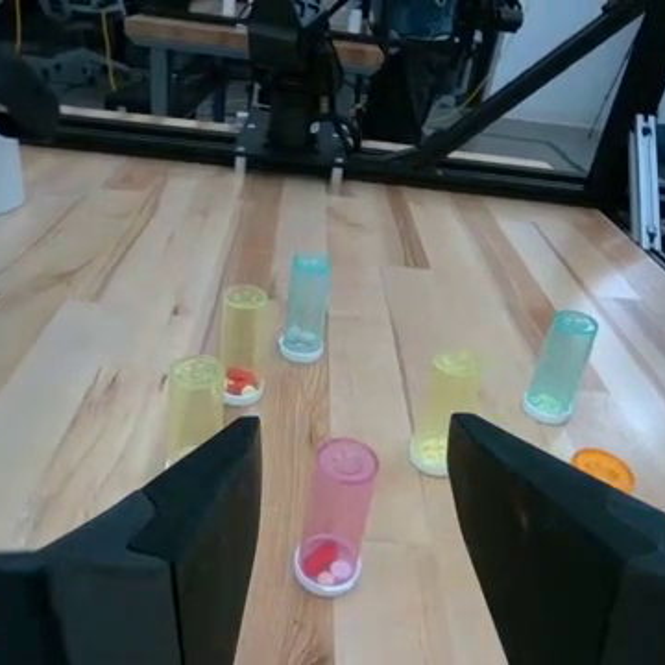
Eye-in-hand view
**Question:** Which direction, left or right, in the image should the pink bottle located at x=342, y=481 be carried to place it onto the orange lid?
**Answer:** right

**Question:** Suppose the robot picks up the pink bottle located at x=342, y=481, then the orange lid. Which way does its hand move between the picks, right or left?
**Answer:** right

